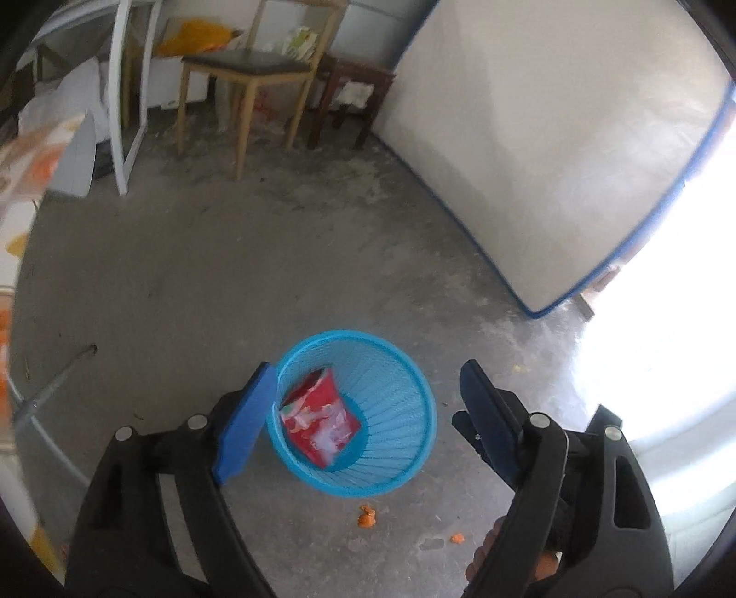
Q: Pick the nearer of the surface at x=143, y=193 and the surface at x=437, y=508.
A: The surface at x=437, y=508
Q: Camera-to-surface at x=389, y=355 range, in centimetres?
A: 43.9 cm
Q: Is the surface at x=299, y=412 nearer the camera than the surface at x=497, y=162 is?
A: Yes
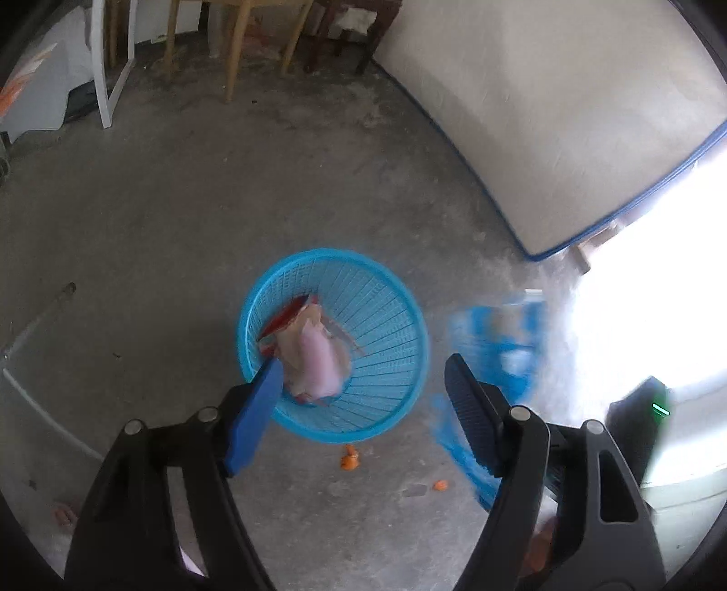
Q: Pick the nearer of the surface at x=585, y=248 and the surface at x=323, y=92.
A: The surface at x=323, y=92
Q: Camera-to-surface at x=356, y=492 range, in centimetres?
A: 44.5 cm
Q: Is the surface at x=183, y=412 nearer the camera than the surface at x=435, y=241 is?
A: Yes
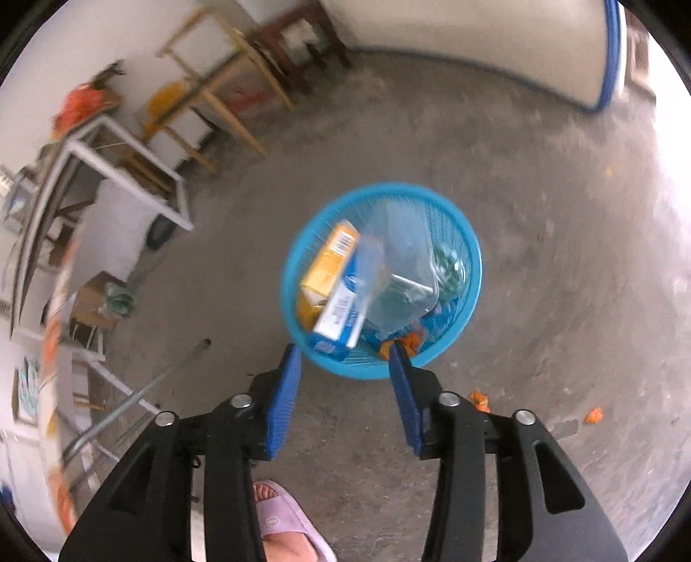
Q: Pick the nearer of the surface at x=490, y=103 and the surface at x=549, y=158.
A: The surface at x=549, y=158
Q: Camera-to-surface at x=290, y=282 range, in centimetres?
A: 34.3 cm
Q: Is the surface at x=295, y=89 nearer the camera than the surface at x=490, y=443 is?
A: No
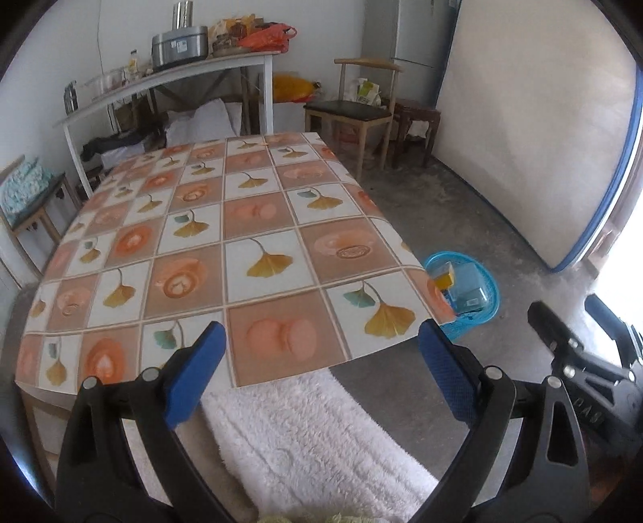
Q: Pick the nearer of the surface at x=325, y=404 and the surface at x=469, y=122.
A: The surface at x=325, y=404
Q: Camera-to-surface at x=285, y=117 range, in centimetres?
A: 166.5 cm
Q: Is the surface at x=214, y=307 nearer the camera than the surface at x=227, y=262 is?
A: Yes
